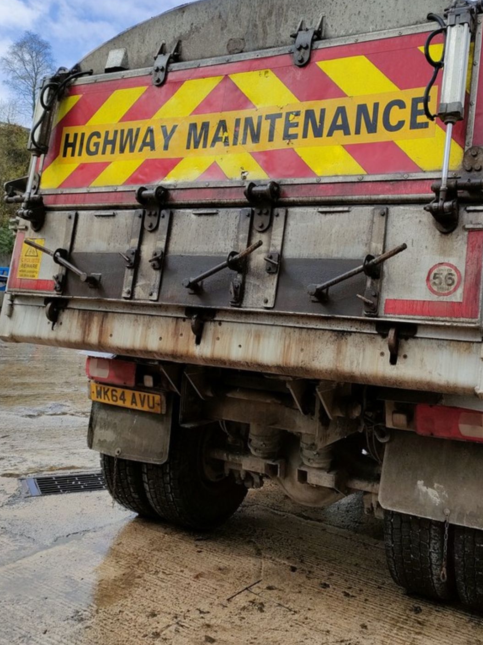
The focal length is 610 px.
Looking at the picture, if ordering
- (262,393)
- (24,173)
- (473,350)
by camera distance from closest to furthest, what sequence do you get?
(473,350) → (262,393) → (24,173)

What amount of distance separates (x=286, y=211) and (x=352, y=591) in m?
1.94

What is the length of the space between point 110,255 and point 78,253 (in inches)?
8.2

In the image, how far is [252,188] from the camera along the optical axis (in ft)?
8.32

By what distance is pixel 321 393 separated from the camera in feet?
8.67

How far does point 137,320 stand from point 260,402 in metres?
0.78

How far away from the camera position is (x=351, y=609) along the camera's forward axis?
2956 millimetres

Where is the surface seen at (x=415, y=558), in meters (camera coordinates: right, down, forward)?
(0.79, 1.07, 2.83)

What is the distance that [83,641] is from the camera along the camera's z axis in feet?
8.54

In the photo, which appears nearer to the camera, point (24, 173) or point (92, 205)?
point (92, 205)

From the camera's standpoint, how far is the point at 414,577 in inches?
114

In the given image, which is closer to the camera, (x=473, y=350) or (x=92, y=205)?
(x=473, y=350)

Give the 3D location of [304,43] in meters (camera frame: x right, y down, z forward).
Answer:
(0.28, -1.24, 2.61)

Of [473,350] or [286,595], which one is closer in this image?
[473,350]

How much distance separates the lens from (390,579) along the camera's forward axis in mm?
3290

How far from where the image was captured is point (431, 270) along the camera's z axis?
2218mm

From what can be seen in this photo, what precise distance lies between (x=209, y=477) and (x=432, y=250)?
6.94 feet

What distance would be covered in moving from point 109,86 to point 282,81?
0.98 metres

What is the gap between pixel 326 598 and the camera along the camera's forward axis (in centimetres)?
306

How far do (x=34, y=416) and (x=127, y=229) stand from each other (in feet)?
15.1

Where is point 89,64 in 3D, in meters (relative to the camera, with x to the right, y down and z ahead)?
(-0.82, -1.40, 3.26)

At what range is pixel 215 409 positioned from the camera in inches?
132

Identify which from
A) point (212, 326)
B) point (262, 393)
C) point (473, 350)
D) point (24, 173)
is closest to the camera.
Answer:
point (473, 350)
